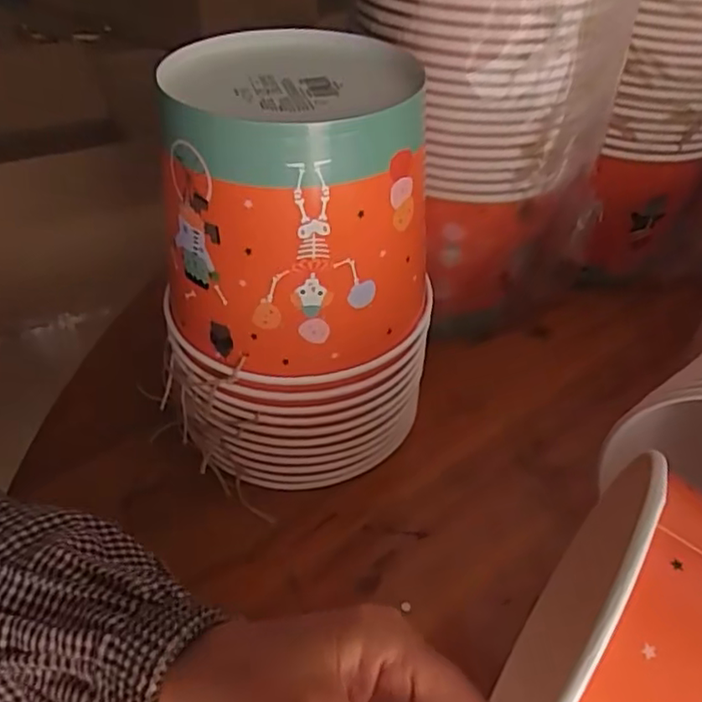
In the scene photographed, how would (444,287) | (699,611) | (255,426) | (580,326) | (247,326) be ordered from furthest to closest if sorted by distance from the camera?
1. (580,326)
2. (444,287)
3. (255,426)
4. (247,326)
5. (699,611)

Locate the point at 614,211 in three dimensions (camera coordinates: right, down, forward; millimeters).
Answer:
(213, -113, 523)

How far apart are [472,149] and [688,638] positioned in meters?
0.298

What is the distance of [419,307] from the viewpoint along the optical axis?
0.363 m

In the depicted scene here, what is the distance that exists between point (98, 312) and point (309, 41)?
0.521m

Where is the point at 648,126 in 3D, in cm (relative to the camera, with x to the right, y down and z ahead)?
(21.4, -16.1, 46.5)

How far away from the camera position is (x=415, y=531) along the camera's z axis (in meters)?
0.386

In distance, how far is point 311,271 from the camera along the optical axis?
306 millimetres

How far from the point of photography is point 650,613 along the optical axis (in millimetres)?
191

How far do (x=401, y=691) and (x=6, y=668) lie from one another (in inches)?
6.04

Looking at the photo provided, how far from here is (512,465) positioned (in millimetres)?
430

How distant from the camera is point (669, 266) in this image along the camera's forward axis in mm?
571

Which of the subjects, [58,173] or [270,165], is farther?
[58,173]

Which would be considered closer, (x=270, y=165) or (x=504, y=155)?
(x=270, y=165)

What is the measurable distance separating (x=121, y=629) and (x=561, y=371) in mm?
380

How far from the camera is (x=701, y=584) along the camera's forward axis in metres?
0.199

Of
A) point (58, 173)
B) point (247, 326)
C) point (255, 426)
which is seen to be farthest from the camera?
point (58, 173)

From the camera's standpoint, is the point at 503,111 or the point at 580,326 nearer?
the point at 503,111

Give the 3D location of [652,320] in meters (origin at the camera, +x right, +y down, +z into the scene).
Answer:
(0.257, -0.026, 0.551)

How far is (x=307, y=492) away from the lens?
40.5cm

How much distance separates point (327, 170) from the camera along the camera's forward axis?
0.279 m

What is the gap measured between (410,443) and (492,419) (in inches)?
2.75

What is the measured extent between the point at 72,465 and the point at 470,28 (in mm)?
353
